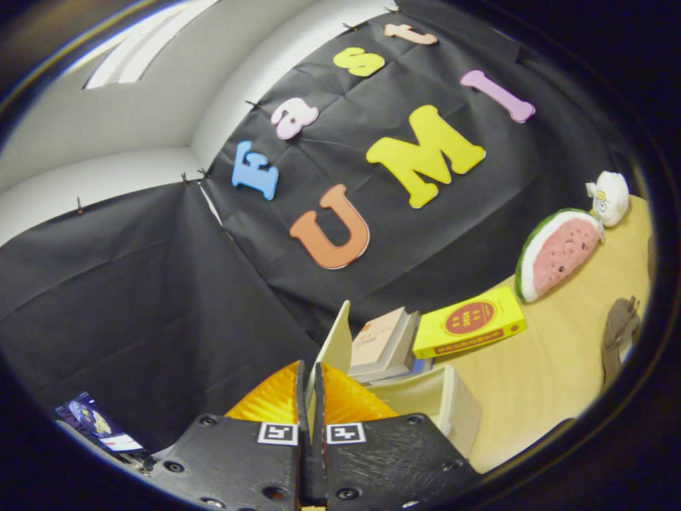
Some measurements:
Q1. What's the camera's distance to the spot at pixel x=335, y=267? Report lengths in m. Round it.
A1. 0.96 m

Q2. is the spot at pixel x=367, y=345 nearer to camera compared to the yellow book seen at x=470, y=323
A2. no

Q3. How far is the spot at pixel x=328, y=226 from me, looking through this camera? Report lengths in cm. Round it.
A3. 94 cm

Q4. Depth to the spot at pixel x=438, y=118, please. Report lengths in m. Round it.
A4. 0.63 m

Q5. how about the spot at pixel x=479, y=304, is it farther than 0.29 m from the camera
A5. yes

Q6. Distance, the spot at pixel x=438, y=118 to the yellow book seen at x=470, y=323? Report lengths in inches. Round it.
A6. 30 in

